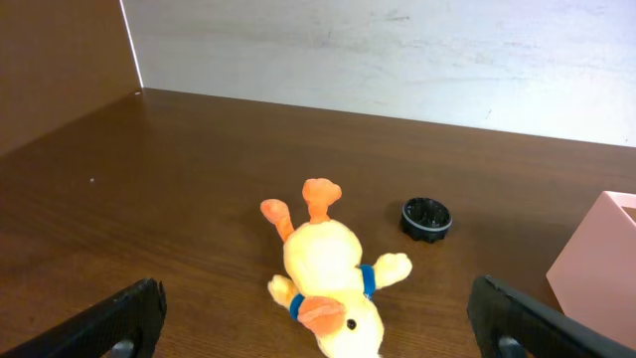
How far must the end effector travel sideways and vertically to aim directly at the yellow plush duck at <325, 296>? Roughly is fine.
right 0 in / down 4 in
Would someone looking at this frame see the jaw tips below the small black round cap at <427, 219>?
yes
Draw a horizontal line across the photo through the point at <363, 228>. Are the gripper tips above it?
no
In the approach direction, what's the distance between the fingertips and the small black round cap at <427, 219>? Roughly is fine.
about 9 in
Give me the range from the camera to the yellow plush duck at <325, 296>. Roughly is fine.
about 9 in
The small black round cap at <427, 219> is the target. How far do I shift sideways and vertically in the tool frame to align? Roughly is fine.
right 5 in / down 5 in
